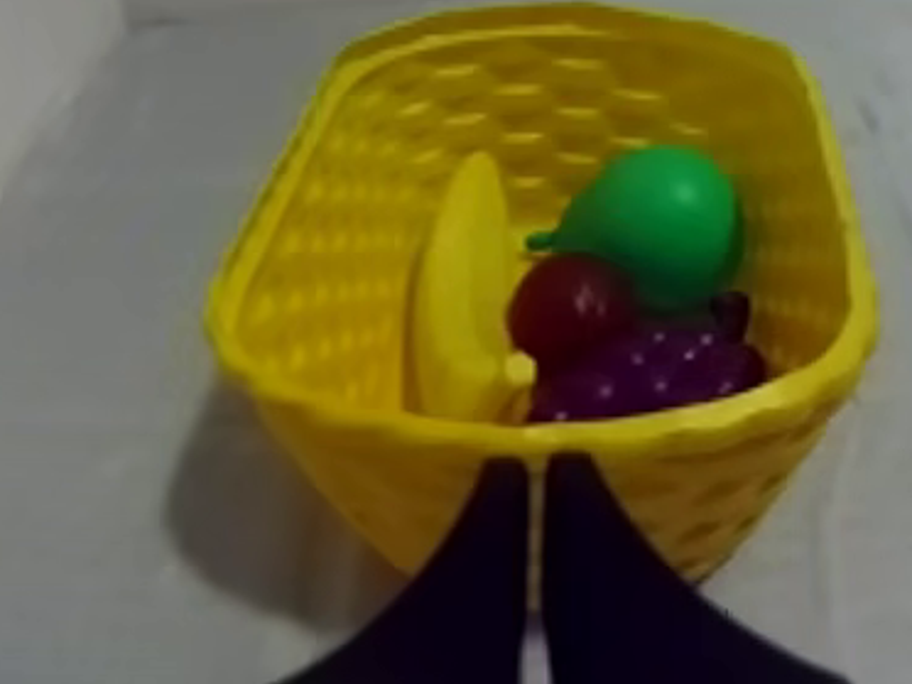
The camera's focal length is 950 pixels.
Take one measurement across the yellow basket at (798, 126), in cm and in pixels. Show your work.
True span ≈ 19.1 cm
Edge pixels: (212, 284), (876, 295)
Span in the image = √((876 - 212)² + (295 - 284)²) = 664 px
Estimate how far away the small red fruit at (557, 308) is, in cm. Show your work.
True span ≈ 4.7 cm
Edge pixels: (511, 339), (616, 271)
Span in the image = √((616 - 511)² + (339 - 271)²) = 125 px
Depth = focal length · true span / span in the image = 950 · 4.7 / 125 = 35.7 cm
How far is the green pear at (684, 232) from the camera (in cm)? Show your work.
True span ≈ 6.8 cm
Edge pixels: (586, 186), (742, 260)
Span in the image = √((742 - 586)² + (260 - 186)²) = 173 px
Depth = focal length · true span / span in the image = 950 · 6.8 / 173 = 37.3 cm
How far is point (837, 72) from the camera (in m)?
0.54
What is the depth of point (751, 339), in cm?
35.0
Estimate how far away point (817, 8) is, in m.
0.61
